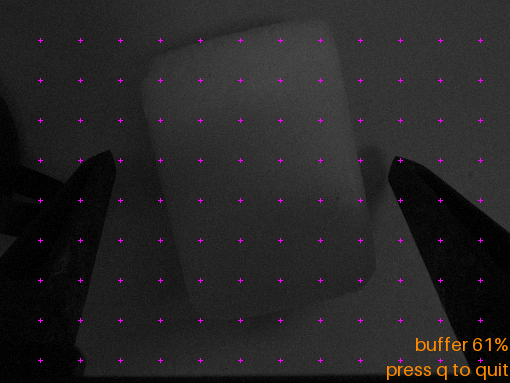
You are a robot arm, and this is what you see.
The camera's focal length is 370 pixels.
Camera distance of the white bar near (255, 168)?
10.7 cm
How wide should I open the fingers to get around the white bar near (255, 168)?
5.8 cm
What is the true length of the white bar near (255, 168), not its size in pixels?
8.3 cm
